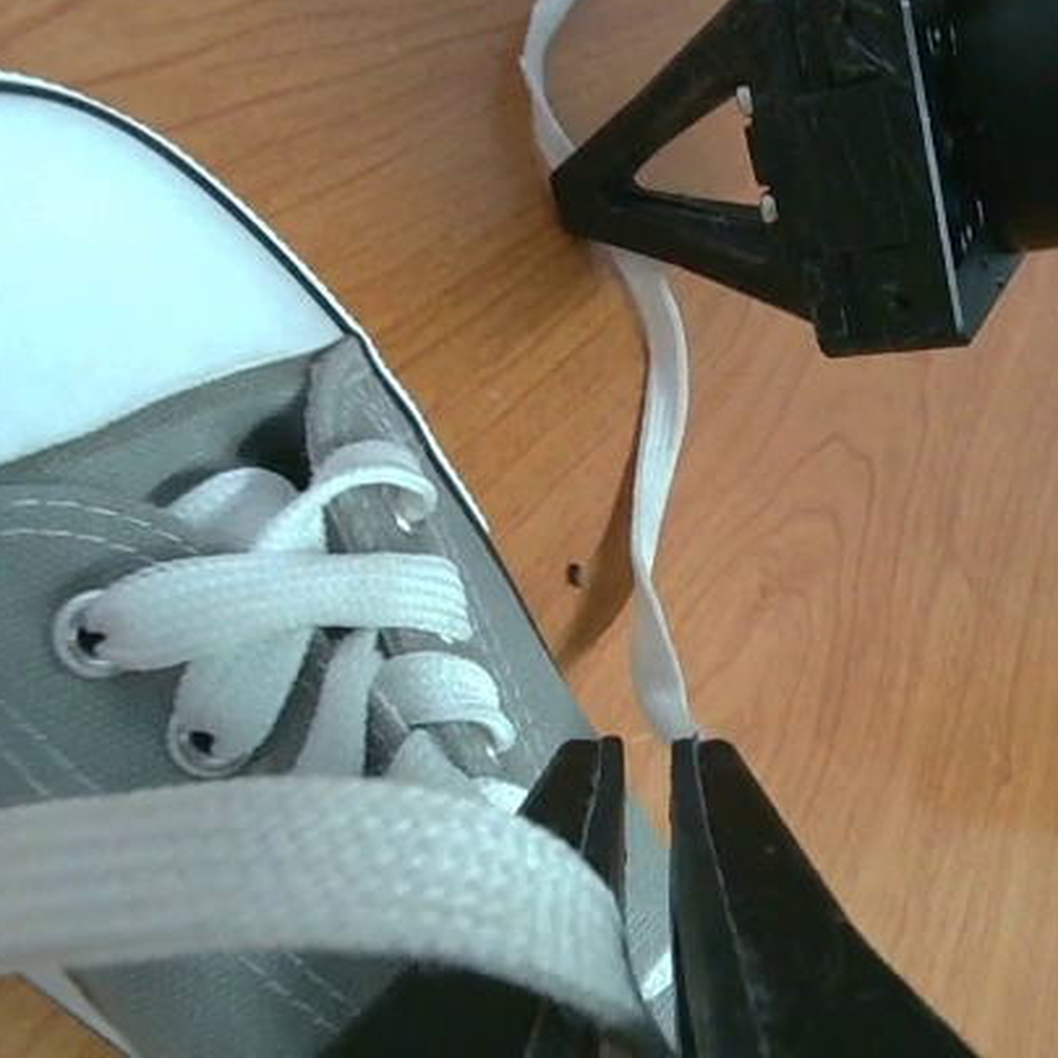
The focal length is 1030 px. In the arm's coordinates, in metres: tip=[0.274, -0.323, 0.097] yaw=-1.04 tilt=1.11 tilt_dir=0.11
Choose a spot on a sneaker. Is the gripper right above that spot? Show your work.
Sneaker: at (163, 581)
Going straight down, the gripper lands at: (288, 887)
Offset right in the image ≈ -0.040 m
Offset up in the image ≈ 0.023 m
Image right, in the arm's axes = (cos(yaw), sin(yaw)) = (cos(-1.04), sin(-1.04)) = (0.506, -0.862)
Image up, in the arm's axes = (-sin(yaw), cos(yaw)) = (0.862, 0.506)
Move = offset right × image right + offset up × image up = -0.040 × (0.506, -0.862) + 0.023 × (0.862, 0.506) = (0.000, 0.046) m
New position = tip + move = (0.274, -0.323) + (0.000, 0.046) = (0.274, -0.277) m
Length of the move = √(0.000² + 0.046²) = 0.046 m
Lined up (within 0.02 m)? 0.046 ≥ 0.02, so no
